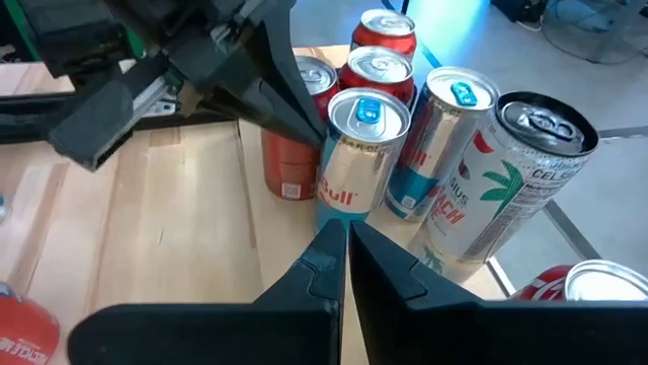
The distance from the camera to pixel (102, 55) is 36.1cm.
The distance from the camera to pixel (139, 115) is 14.6cm.
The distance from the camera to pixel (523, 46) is 248.3cm.
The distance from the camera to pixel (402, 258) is 7.6cm.
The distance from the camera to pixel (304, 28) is 242.5cm.
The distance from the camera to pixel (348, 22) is 254.4cm.
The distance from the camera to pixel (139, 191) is 36.9cm.
